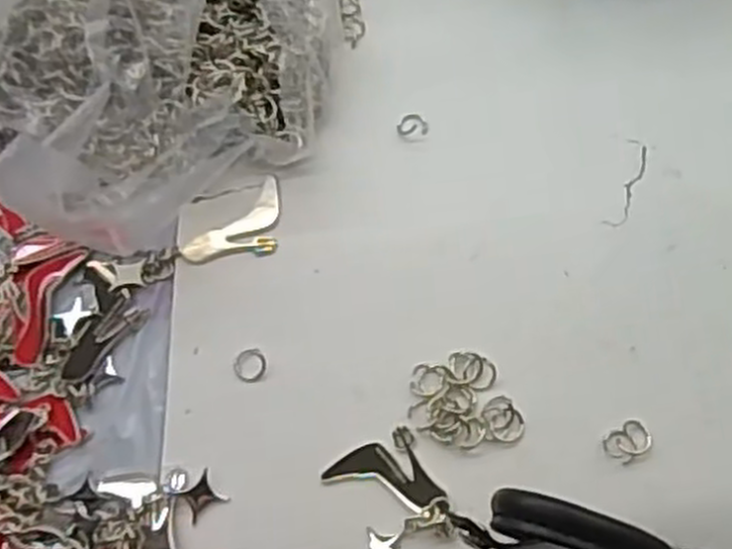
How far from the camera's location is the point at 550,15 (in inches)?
13.76

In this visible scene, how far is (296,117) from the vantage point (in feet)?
1.111

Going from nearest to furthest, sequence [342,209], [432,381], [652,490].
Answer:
[652,490]
[432,381]
[342,209]

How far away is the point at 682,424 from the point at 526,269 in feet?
0.279

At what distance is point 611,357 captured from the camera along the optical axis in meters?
0.291

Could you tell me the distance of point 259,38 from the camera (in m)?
0.346

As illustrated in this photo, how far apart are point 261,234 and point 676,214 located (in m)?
0.171

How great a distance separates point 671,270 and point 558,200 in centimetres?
5.5

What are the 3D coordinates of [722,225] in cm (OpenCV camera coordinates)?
(14.5, -2.0, 29.7)

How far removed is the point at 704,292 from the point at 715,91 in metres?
0.095

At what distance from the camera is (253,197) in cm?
34.7

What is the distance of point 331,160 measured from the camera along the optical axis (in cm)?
34.3

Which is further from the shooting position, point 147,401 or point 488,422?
point 147,401

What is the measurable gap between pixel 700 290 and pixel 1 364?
270 mm

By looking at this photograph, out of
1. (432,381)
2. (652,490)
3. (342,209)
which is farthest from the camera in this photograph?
(342,209)

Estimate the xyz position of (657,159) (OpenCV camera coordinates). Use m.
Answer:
(0.123, -0.049, 0.313)

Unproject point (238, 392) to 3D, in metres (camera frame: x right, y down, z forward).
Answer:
(-0.045, 0.044, 0.318)

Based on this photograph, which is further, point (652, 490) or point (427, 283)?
point (427, 283)

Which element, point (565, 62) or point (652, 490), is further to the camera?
point (565, 62)

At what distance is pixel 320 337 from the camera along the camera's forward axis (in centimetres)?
32.0

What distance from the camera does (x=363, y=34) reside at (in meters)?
0.364

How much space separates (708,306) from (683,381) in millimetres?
32

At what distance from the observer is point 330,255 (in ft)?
1.083
